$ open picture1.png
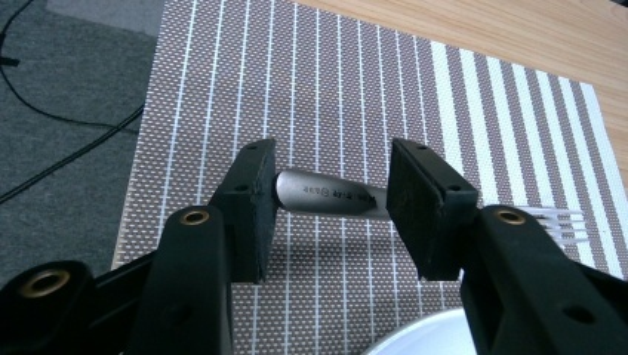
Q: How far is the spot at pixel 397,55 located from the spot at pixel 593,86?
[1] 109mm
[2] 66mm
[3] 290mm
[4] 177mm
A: 4
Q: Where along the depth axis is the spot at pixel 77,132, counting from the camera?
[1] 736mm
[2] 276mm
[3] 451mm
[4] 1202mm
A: 1
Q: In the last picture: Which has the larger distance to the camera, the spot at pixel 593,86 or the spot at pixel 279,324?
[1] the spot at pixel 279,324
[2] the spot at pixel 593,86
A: 2
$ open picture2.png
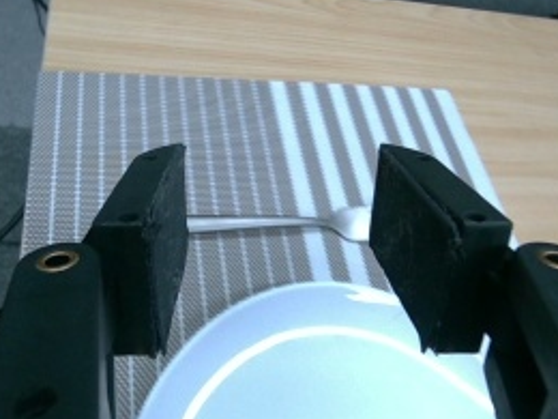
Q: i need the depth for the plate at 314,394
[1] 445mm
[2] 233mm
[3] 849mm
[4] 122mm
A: 2
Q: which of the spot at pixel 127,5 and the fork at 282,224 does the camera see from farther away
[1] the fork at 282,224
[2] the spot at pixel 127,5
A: 2
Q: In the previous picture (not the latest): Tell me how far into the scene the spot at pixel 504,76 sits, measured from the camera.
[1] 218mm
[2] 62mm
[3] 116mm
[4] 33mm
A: 1
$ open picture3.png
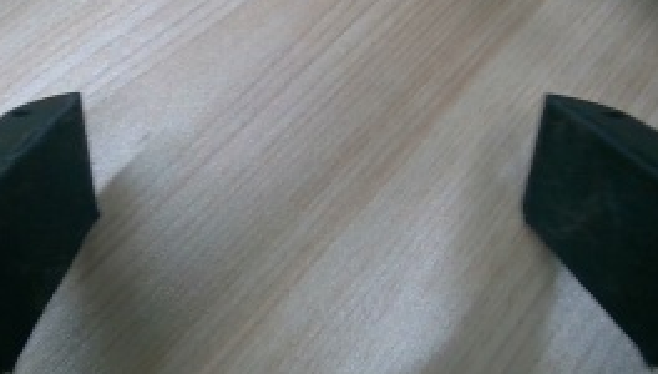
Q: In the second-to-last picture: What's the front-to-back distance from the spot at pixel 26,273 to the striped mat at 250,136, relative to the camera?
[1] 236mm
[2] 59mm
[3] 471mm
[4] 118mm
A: 1
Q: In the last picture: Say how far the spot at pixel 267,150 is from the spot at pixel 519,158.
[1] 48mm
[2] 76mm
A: 1
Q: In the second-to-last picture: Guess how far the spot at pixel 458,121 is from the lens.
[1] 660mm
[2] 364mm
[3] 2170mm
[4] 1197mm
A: 2
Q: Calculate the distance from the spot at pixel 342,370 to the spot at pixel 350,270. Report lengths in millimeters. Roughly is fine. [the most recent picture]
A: 16mm
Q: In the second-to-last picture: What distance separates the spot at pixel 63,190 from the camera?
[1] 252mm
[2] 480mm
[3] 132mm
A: 1
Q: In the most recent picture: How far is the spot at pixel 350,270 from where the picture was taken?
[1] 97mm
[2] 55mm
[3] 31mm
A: 1
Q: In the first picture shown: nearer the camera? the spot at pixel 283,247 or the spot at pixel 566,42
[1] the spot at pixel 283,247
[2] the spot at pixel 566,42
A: 1
